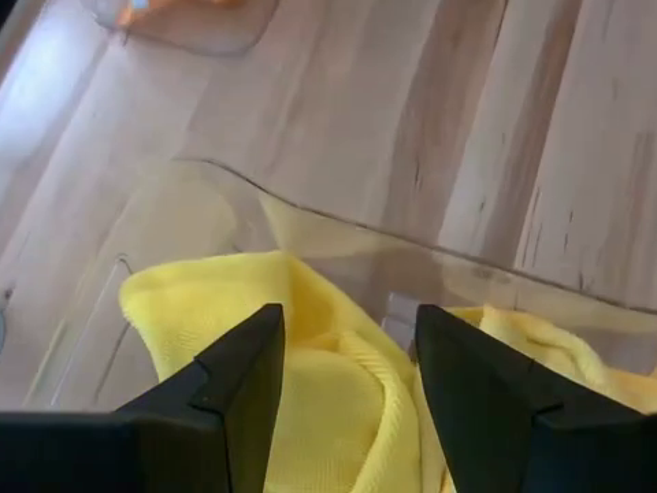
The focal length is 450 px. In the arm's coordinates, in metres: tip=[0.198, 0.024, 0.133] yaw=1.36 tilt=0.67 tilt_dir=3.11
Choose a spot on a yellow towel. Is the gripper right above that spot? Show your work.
Yellow towel: pixel (326, 370)
Spot straight below the gripper: (367, 354)
Error right in the picture ≈ -0.017 m
Error up in the picture ≈ -0.008 m
Picture right, in the arm's axes = (cos(yaw), sin(yaw)) = (cos(1.36), sin(1.36)) = (0.209, 0.978)
Picture up, in the arm's axes = (-sin(yaw), cos(yaw)) = (-0.978, 0.209)
Move = error right × picture right + error up × picture up = -0.017 × (0.209, 0.978) + (-0.008) × (-0.978, 0.209) = (0.004, -0.018) m
Goal = tip + move = (0.198, 0.024) + (0.004, -0.018) = (0.202, 0.006) m
Distance to move = √(0.004² + (-0.018)²) = 0.018 m
Lined up (within 0.02 m)? 0.018 < 0.02, so yes
